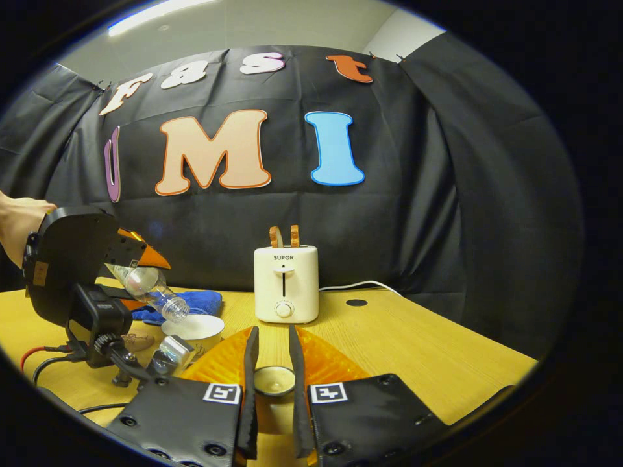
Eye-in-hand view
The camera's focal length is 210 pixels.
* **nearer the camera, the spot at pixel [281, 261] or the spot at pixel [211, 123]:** the spot at pixel [281, 261]
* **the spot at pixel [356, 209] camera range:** 0.63 m
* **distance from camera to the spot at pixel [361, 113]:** 0.65 m
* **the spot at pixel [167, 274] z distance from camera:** 0.61 m
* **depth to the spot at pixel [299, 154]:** 0.62 m
